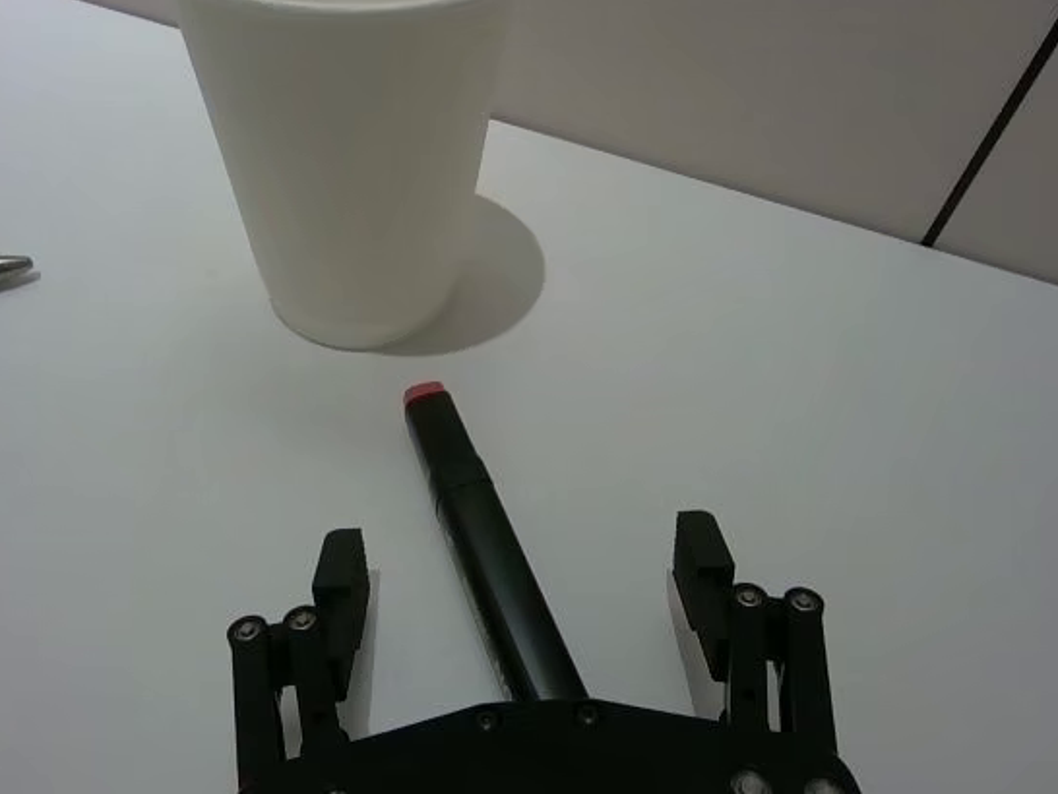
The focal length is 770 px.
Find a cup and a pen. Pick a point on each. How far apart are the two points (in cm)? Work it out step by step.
Cup: at (309, 88), depth ≈ 17.0 cm
Pen: at (526, 643), depth ≈ 16.9 cm
Difference in the image plane ≈ 13.3 cm
Depth difference = 17.0 − 16.9 = 0.1 cm
Total distance = √(difference in the image plane² + depth difference²) = √(13.3² + 0.1²) = 13.3 cm
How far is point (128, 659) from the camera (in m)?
0.176
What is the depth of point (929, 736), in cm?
17.7
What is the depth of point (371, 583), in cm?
19.3
